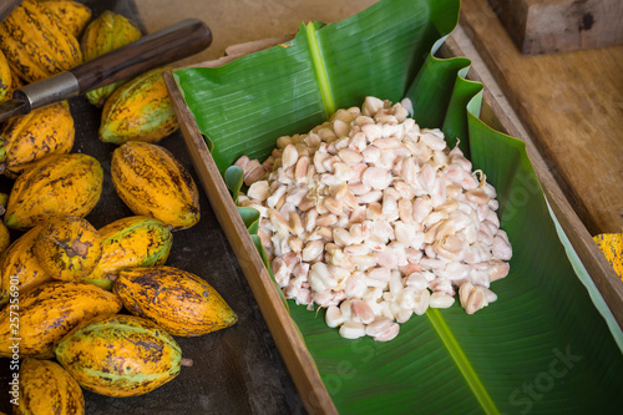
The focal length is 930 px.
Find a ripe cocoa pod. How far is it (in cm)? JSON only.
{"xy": [120, 355], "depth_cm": 113.5}
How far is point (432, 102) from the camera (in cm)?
140.1
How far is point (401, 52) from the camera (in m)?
1.423
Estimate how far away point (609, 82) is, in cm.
153.1
